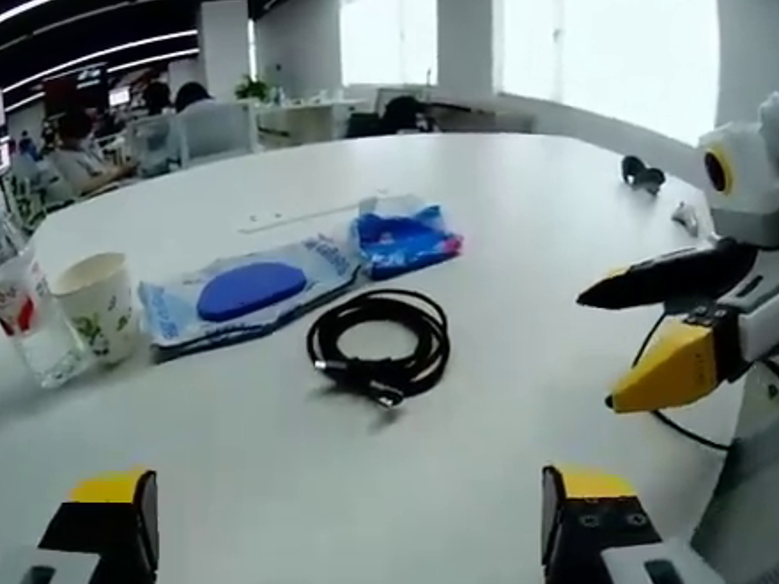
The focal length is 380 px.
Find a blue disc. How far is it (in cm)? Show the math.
Location: (248, 291)
Endpoints: (197, 306), (300, 269)
Size in pixels = √((300 − 197)² + (306 − 269)²) = 109 px
True size ≈ 11.0 cm
Depth = focal length × true size ÷ size in pixels = 380 × 11.0 ÷ 109 = 38.3 cm
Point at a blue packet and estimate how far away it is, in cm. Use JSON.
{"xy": [408, 232], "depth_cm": 43.0}
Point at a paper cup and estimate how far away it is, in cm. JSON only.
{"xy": [101, 305], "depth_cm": 25.6}
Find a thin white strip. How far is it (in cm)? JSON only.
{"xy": [294, 216], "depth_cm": 54.5}
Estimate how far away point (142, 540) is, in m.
0.070
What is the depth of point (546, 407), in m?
0.233
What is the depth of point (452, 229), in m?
0.487
